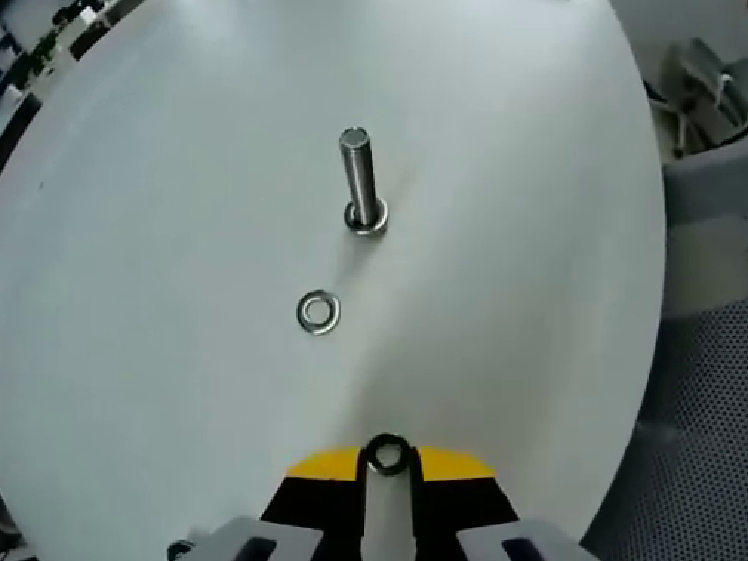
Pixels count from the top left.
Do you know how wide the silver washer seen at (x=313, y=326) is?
2.0 centimeters

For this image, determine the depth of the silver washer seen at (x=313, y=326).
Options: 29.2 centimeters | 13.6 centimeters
13.6 centimeters

